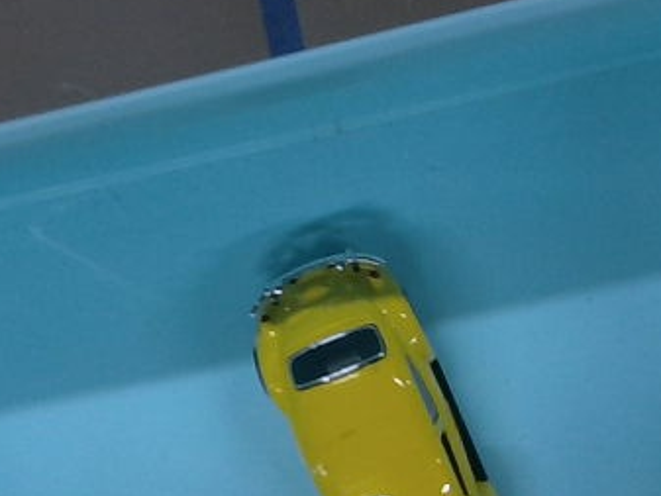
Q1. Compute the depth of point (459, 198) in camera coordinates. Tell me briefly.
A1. Depth: 26.1 cm.

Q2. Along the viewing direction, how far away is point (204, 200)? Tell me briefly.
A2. 26.7 cm or so.

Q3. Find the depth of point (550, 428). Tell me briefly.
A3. Maybe 27.1 cm.

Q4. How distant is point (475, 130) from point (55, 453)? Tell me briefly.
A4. Best guess: 16.2 cm.

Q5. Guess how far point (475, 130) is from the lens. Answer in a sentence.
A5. It's roughly 26.0 cm from the lens.

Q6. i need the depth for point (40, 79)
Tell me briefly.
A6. Somewhere near 27.7 cm.

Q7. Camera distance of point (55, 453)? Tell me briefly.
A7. 28.1 cm from the camera.

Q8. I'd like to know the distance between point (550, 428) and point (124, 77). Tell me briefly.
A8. About 16.6 cm.

